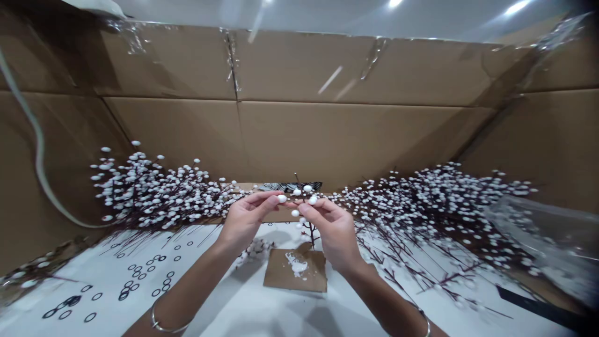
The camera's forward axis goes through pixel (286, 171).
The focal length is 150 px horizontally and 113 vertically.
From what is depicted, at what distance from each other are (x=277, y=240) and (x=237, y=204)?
0.26 metres

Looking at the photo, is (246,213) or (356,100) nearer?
(246,213)

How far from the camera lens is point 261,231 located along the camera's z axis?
17.08 inches

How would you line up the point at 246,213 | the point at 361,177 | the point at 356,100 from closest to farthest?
1. the point at 246,213
2. the point at 356,100
3. the point at 361,177

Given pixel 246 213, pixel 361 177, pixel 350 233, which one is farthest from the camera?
pixel 361 177

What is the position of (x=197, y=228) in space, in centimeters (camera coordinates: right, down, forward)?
(-27.1, 23.1, 44.8)

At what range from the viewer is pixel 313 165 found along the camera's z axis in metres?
0.55

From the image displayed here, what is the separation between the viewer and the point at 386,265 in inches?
13.76

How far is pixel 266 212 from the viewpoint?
0.22m

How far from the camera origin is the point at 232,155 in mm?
504

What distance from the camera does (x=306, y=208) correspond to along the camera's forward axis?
20.3 cm

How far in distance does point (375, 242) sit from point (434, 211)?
23.5 cm

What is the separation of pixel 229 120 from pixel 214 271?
1.480 feet

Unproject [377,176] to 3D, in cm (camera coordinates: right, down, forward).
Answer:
(37.5, 2.8, 60.6)

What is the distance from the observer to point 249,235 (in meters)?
0.21

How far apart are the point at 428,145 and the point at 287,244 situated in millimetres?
637

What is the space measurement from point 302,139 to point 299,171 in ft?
0.53

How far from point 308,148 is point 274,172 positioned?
0.17 meters

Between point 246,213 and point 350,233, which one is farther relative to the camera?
point 246,213

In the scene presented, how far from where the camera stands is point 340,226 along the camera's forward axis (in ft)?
0.63

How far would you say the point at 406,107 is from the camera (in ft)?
1.40

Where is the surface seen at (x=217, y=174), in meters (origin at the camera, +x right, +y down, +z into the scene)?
(-0.256, 0.016, 0.547)

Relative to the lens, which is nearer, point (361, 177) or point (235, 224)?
point (235, 224)
